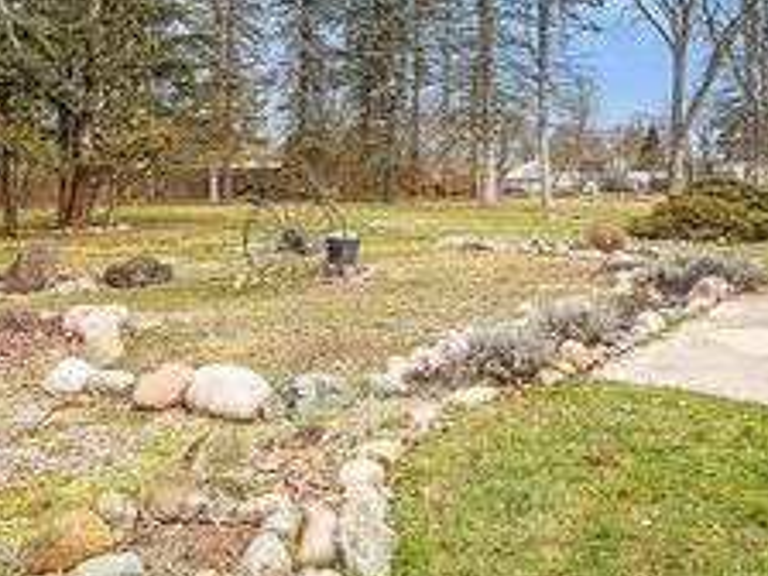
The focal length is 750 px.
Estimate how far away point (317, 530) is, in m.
2.586
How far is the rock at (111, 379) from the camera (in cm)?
456.6
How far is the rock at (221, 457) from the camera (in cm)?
340.2
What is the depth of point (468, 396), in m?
4.092
